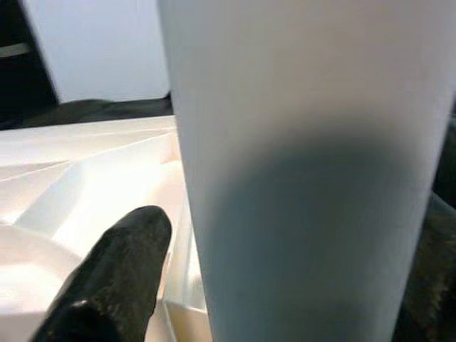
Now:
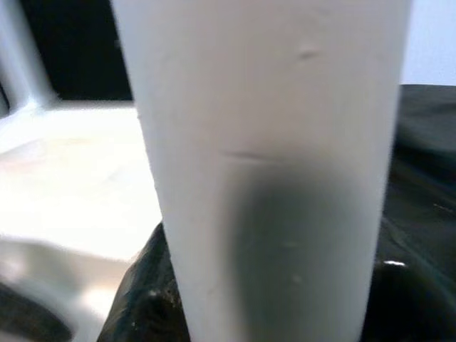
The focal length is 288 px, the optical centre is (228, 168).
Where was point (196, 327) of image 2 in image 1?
out of view
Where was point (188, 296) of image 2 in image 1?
out of view
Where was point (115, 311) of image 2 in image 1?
on the gripper
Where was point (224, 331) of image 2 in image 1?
out of view
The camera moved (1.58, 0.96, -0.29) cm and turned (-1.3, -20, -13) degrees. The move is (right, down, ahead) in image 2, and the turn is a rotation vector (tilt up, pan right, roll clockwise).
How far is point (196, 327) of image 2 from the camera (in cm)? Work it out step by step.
In image 1: out of view, so can't triangulate
Depth ≈ 5.7 cm
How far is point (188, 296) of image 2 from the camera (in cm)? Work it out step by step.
In image 1: out of view, so can't triangulate
Depth ≈ 5.4 cm
